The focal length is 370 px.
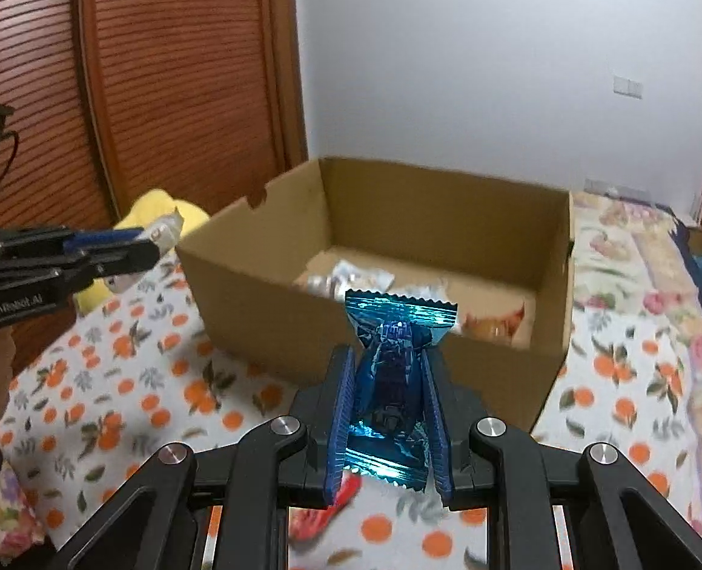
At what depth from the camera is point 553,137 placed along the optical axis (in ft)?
5.550

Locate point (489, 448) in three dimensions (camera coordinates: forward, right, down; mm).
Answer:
(72, 29, 37)

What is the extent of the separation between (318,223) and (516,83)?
69.04 inches

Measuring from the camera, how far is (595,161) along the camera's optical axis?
1.649m

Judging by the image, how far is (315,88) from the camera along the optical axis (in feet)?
7.001

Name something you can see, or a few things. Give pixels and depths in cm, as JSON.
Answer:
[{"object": "red packet", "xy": [323, 518], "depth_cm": 21.4}, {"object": "shiny blue snack packet", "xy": [395, 373], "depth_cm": 10.9}, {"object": "wooden wardrobe", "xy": [123, 40], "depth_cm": 64.7}, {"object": "box", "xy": [250, 306], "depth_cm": 27.7}]

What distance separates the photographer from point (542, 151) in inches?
69.51

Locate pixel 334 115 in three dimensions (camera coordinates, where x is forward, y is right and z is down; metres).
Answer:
(2.199, -0.123, -1.073)

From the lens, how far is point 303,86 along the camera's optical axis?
7.077 feet

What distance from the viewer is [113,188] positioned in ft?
2.556

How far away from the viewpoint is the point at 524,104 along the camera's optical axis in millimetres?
1663

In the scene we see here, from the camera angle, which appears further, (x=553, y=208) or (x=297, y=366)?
(x=553, y=208)

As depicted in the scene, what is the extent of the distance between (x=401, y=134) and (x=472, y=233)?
1.891 m

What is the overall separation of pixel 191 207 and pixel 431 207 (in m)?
0.624

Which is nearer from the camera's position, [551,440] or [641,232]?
[551,440]

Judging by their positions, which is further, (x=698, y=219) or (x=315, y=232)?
(x=698, y=219)

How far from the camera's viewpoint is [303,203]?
439 mm

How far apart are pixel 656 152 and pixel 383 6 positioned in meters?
1.733
